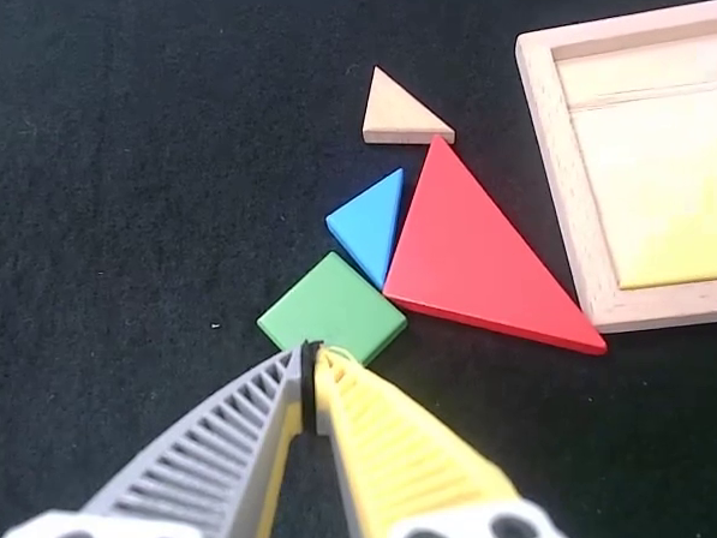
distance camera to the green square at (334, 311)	168 mm
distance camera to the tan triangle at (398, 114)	199 mm
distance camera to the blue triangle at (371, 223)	179 mm
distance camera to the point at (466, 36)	216 mm
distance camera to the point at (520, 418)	153 mm
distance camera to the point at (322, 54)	225 mm
